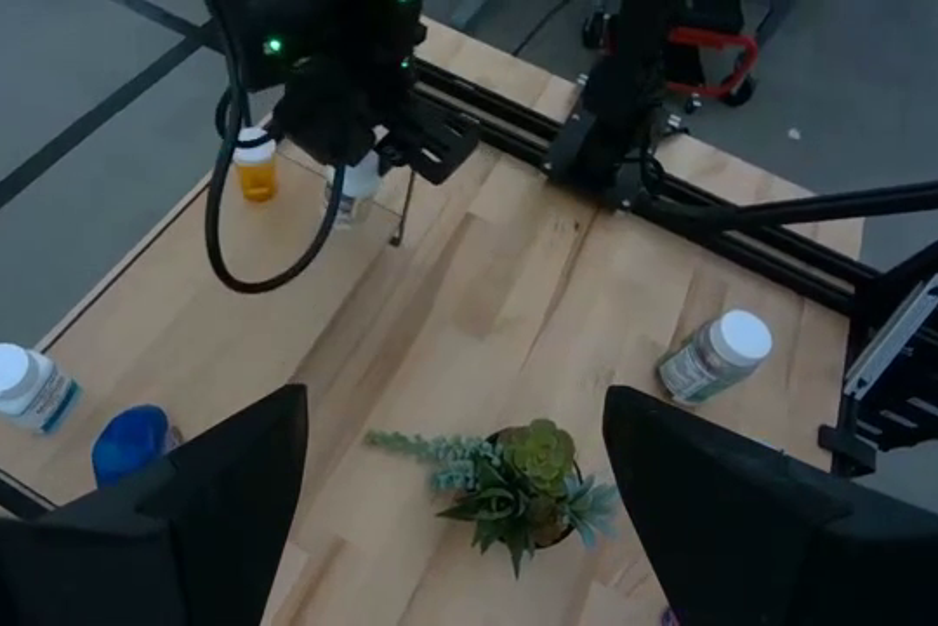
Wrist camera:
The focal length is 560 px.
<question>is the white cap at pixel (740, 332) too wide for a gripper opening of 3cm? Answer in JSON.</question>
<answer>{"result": true}</answer>
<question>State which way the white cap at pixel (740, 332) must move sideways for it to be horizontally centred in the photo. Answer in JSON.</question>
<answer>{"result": "left"}</answer>
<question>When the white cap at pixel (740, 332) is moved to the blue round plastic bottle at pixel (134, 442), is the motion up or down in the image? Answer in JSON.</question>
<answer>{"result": "down"}</answer>
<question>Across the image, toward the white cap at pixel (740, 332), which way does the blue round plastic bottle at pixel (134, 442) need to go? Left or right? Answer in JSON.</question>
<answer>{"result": "right"}</answer>
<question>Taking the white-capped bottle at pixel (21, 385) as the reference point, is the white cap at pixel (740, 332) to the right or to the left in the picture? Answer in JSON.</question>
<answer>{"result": "right"}</answer>
